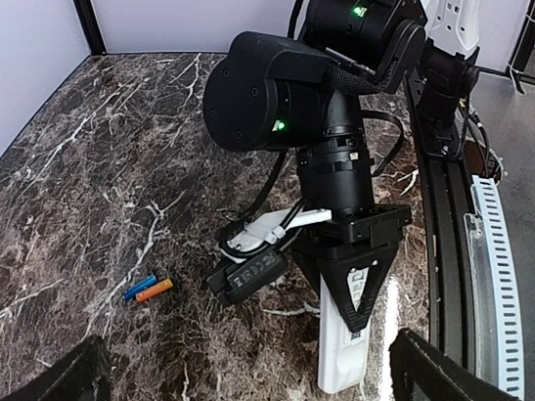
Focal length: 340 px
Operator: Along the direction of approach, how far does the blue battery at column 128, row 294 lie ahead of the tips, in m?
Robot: Approx. 0.194 m.
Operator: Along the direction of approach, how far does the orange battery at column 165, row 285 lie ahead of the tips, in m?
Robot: Approx. 0.205 m.
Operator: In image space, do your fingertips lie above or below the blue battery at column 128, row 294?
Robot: The fingertips appear below the blue battery at column 128, row 294 in the frame.
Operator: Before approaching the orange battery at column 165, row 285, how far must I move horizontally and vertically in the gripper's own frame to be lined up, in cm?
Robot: It's 8.8 cm left and 15.8 cm down.
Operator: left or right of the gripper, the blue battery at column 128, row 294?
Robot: Left, no doubt.
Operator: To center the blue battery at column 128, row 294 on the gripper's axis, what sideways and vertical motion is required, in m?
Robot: Shift 0.130 m left and 0.167 m down.
